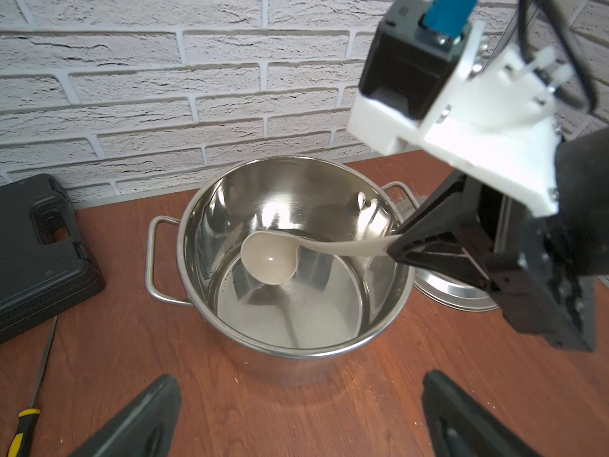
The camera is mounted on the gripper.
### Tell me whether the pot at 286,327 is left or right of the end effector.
left

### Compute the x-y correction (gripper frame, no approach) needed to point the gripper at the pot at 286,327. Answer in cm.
left: 2.4 centimeters and down: 20.1 centimeters

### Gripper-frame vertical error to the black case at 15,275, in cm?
down: 10.5 centimeters

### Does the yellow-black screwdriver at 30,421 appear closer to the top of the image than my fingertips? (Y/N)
N

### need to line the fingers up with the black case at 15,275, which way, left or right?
left

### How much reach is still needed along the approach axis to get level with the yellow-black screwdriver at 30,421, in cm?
10.9 centimeters

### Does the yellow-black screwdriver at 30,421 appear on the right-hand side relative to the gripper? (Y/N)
N

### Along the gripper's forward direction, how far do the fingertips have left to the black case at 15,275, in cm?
21.2 centimeters

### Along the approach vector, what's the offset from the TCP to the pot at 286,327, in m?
0.222 meters

